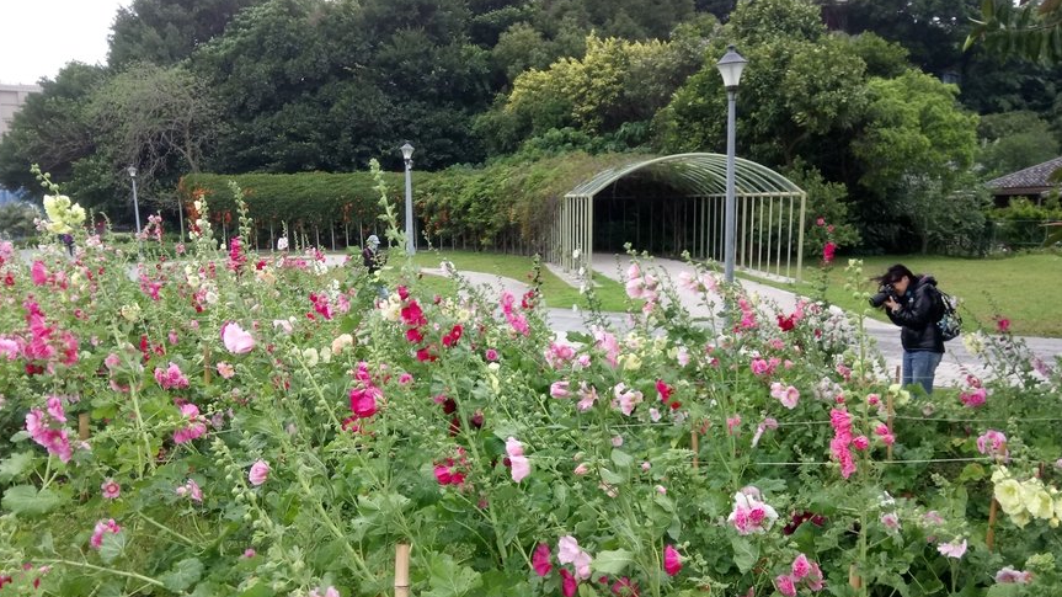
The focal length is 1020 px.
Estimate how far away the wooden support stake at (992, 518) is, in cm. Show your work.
Edges: (994, 497), (988, 549)
True size ≈ 13.2 cm
Size in the image = √((994 - 988)² + (549 - 497)²) = 52 px
Distance from the camera = focal length · true size / size in the image = 1020 · 13.2 / 52 = 258.9 cm
